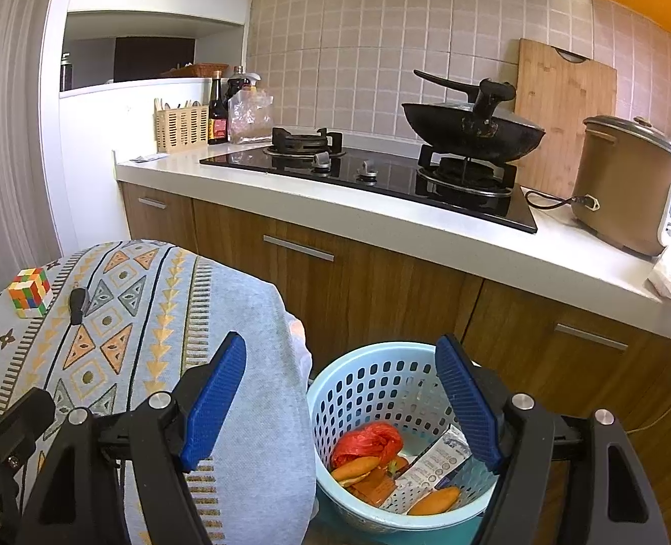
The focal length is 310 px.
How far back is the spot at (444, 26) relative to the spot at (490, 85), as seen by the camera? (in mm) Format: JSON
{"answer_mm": 415}
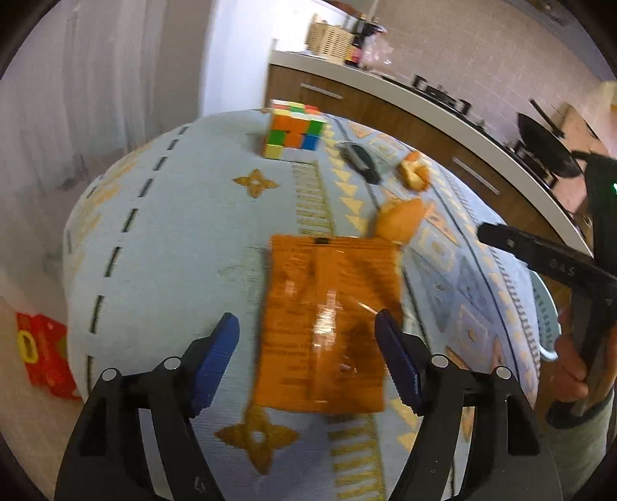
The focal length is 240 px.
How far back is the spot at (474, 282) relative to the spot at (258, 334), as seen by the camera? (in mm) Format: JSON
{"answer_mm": 85}
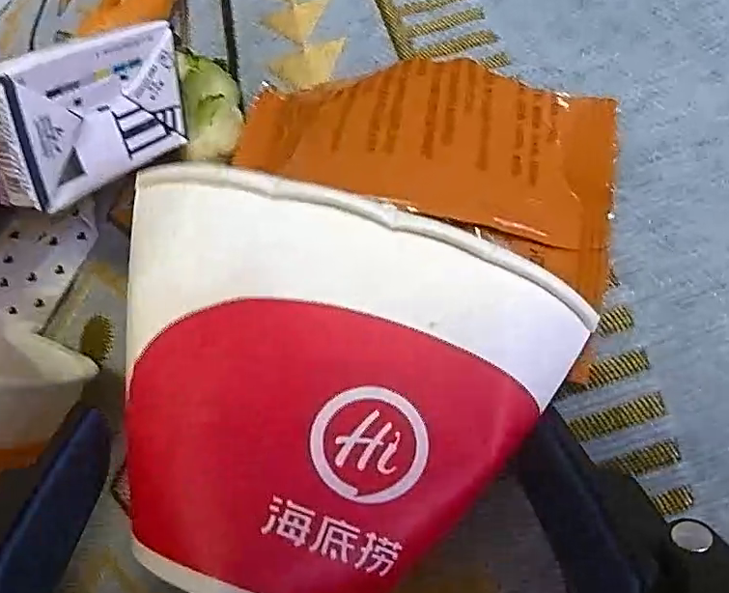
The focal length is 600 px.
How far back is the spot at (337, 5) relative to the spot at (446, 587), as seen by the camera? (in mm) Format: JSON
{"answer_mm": 78}
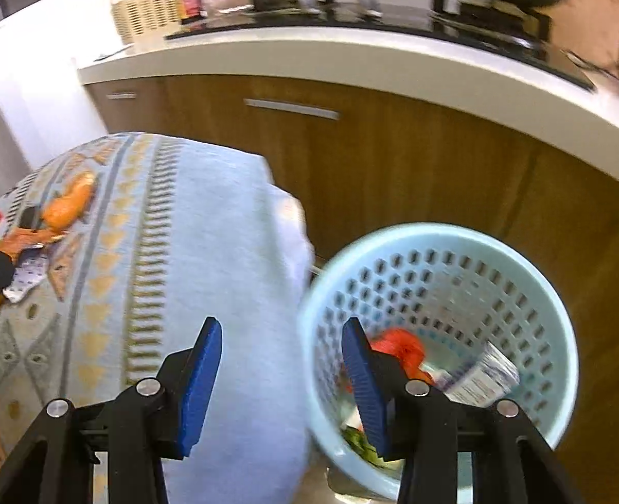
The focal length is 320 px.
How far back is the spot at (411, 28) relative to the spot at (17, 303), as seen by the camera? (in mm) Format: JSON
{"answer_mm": 80}
